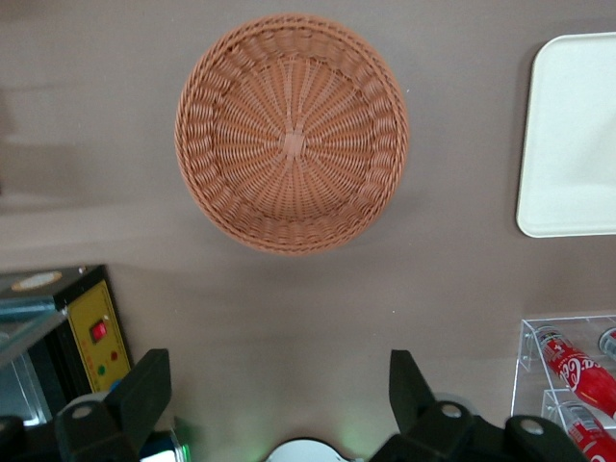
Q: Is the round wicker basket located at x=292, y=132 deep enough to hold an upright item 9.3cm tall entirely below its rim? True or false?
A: False
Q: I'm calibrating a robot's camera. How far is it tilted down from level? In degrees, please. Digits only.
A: 74
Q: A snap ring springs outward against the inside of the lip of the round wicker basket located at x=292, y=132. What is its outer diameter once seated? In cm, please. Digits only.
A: 27.5
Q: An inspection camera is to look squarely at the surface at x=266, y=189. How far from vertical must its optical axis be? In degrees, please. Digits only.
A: 3
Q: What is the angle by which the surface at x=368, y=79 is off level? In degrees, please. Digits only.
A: 53
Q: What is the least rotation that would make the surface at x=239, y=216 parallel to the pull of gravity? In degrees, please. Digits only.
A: 31
